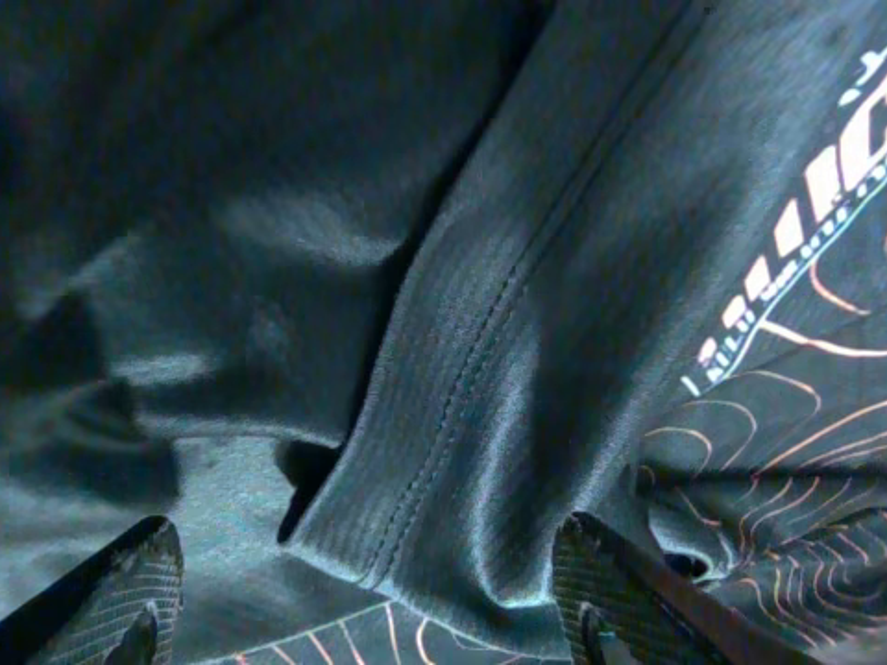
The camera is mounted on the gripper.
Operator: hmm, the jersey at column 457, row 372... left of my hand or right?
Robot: Right
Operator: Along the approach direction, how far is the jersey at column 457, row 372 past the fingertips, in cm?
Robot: 1.5cm
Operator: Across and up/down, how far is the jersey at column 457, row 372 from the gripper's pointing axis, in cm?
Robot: Right by 1.5cm, up by 2.3cm
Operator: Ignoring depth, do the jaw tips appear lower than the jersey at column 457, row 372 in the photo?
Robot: Yes
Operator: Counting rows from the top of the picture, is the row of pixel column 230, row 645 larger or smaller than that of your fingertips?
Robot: Larger
